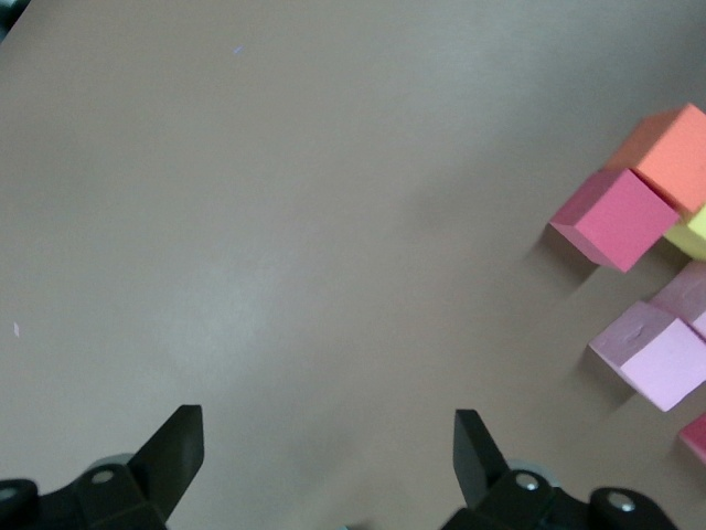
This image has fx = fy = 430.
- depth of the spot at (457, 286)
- 42.0 cm.
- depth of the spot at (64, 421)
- 47.7 cm.
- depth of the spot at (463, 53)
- 38.3 cm.
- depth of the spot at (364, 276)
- 42.5 cm.
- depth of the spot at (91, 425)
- 47.5 cm.
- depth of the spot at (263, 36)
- 39.2 cm.
